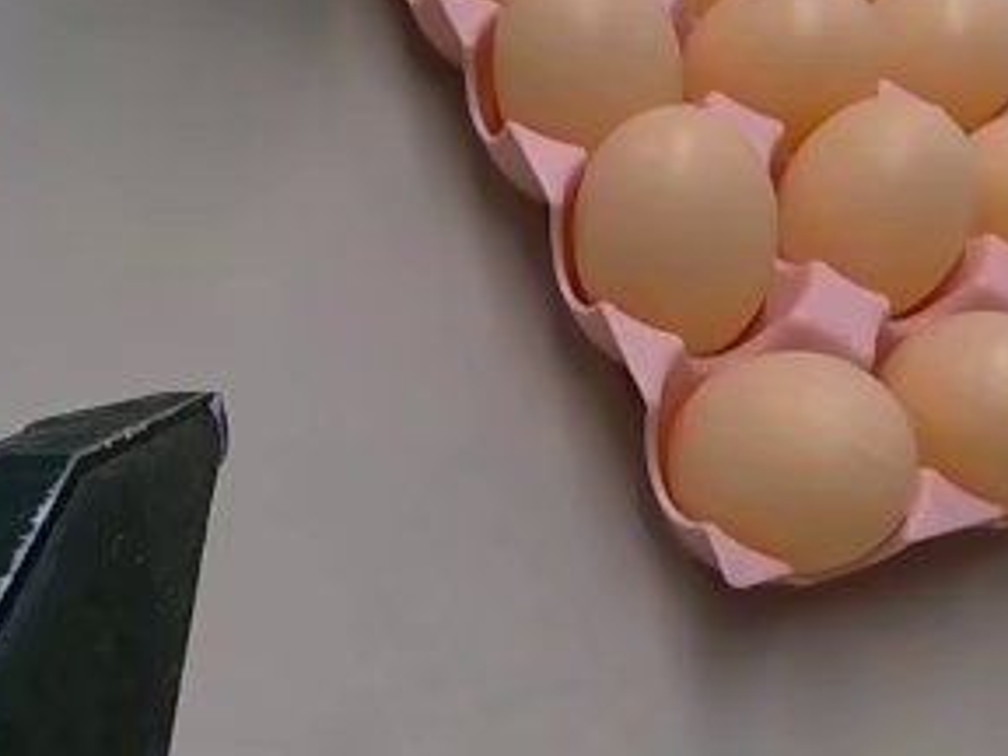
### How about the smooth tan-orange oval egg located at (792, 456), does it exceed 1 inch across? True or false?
True

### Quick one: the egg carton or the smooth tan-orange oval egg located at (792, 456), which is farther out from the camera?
egg carton

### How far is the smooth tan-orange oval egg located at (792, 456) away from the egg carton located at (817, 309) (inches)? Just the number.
1.7

